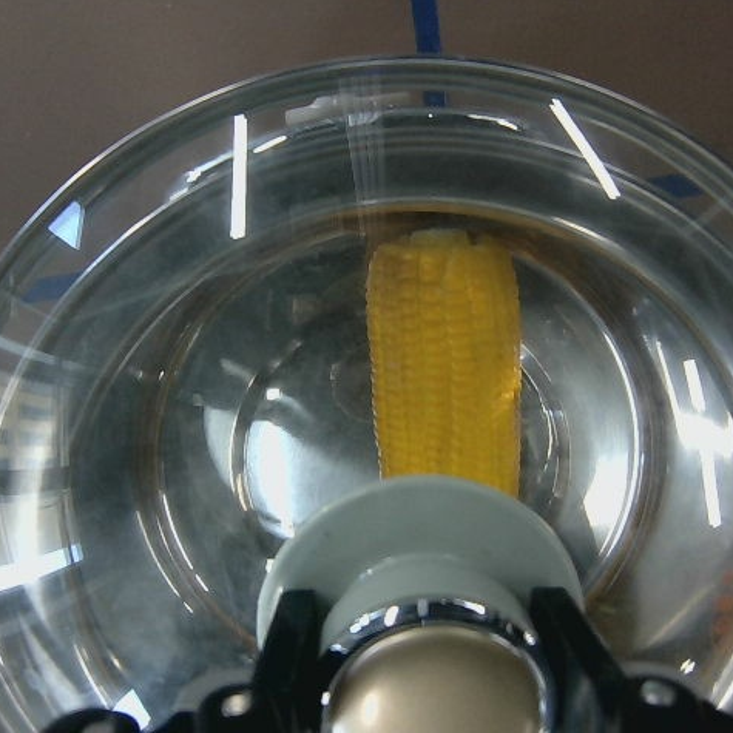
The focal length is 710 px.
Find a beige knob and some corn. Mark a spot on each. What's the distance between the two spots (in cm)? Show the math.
Beige knob: pixel (432, 678), depth: about 12.5 cm
Corn: pixel (443, 304), depth: about 21.9 cm
Offset across the image: about 7.4 cm
Depth offset = 21.9 - 12.5 = 9.4 cm
Total distance = sqrt(offset across the image^2 + depth offset^2) = sqrt(7.4^2 + 9.4^2) = 12.0 cm
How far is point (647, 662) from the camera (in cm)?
23.5
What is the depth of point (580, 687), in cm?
12.2
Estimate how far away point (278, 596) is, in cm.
14.8
